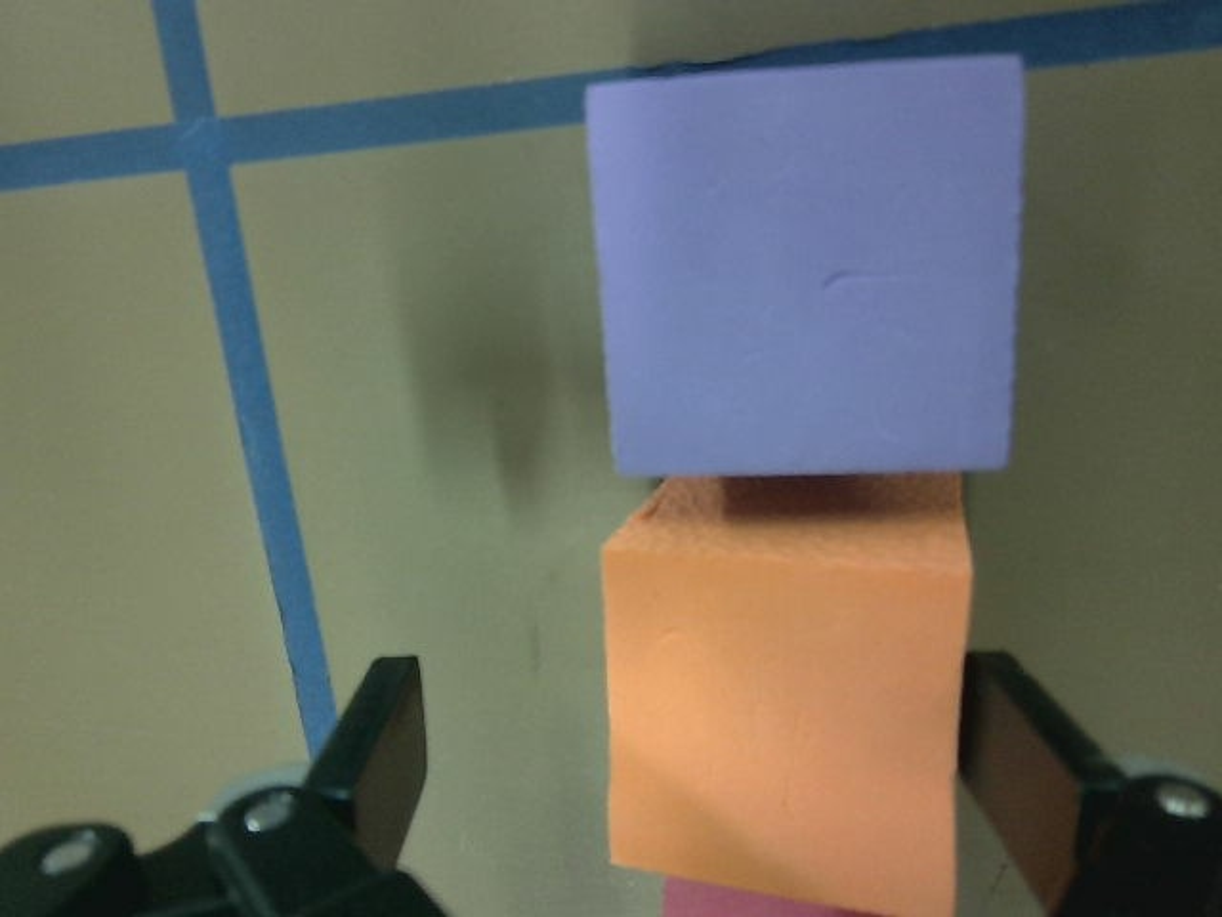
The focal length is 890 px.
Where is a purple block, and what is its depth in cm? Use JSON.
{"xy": [808, 224], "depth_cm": 12.9}
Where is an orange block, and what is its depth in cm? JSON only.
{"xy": [787, 612], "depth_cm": 14.4}
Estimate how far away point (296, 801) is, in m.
0.10
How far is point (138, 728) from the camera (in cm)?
23.6
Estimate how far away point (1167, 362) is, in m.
0.19
